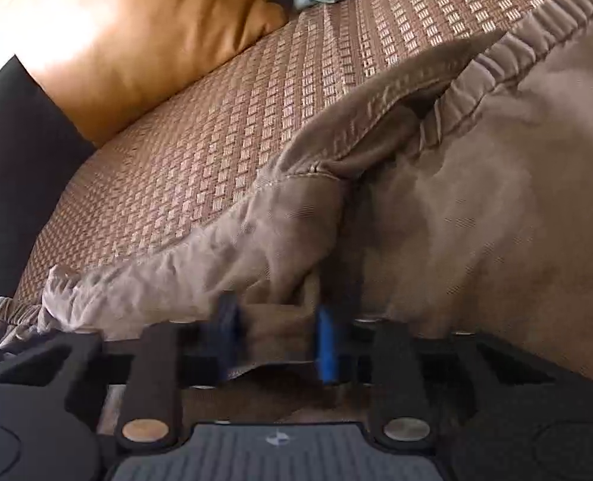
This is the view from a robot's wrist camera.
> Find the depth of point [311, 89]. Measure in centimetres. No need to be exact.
34 cm
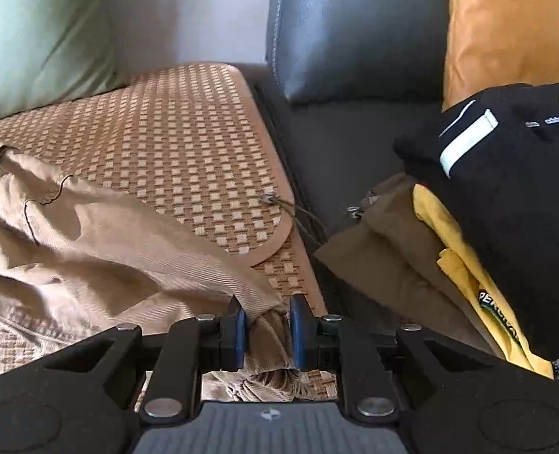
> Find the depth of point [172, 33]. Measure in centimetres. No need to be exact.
50 cm
